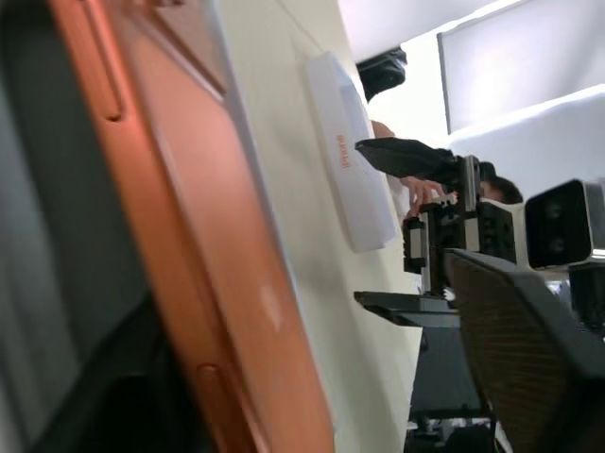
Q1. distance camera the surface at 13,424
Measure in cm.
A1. About 6.4 cm.

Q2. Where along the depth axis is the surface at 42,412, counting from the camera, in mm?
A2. About 69 mm.

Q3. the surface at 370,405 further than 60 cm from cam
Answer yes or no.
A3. No.

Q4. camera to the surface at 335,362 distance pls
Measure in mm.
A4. About 219 mm.

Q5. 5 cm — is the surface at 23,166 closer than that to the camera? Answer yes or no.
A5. No.

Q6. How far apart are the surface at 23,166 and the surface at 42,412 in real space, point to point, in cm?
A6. About 5.0 cm.

